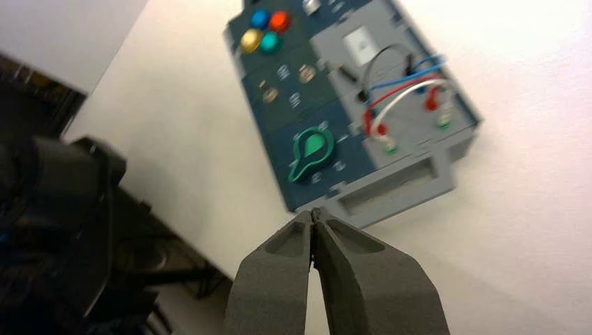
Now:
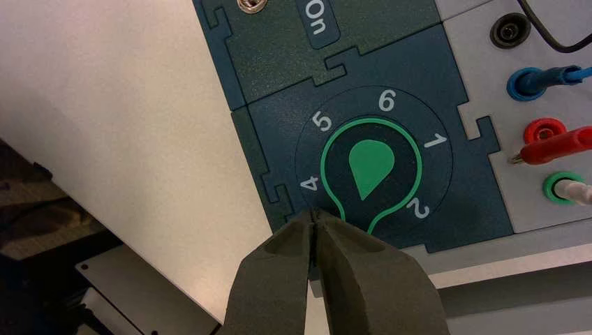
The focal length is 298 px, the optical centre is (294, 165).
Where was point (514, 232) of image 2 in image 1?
[376, 169]
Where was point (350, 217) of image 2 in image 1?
[310, 172]
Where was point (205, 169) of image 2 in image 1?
[245, 189]
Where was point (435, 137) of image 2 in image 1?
[343, 136]
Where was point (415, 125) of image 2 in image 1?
[334, 133]
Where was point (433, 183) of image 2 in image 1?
[343, 154]
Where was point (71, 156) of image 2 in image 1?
[166, 193]
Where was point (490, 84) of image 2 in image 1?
[359, 115]
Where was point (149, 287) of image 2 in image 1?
[192, 313]
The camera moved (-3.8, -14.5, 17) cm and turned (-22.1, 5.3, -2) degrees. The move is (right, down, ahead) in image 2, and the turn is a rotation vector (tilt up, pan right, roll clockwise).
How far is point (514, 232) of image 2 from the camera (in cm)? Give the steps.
Same point in image 1: (376, 169)
Lens distortion: small
Without the rotation = (376, 169) rotated by (22.1, -5.3, 2) degrees = (353, 52)
Shift in y = 52 − 232 = -180 px
Pixels from centre = 52 − 165 = -113 px
Depth = (focal length × move down − pixels from centre × move ahead) ÷ shift = (298 × (-14.5) − (-113) × 17) ÷ (-180) = (-4321 − (-1921)) ÷ (-180) = -2400 ÷ (-180) = 13.3 cm
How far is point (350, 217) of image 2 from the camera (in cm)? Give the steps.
Same point in image 1: (310, 172)
Lens distortion: small
Without the rotation = (310, 172) rotated by (22.1, -5.3, 2) degrees = (284, 52)
Shift in y = 52 − 217 = -165 px
Pixels from centre = 52 − 165 = -113 px
Depth = (focal length × move down − pixels from centre × move ahead) ÷ shift = (298 × (-14.5) − (-113) × 17) ÷ (-165) = (-4321 − (-1921)) ÷ (-165) = -2400 ÷ (-165) = 14.5 cm
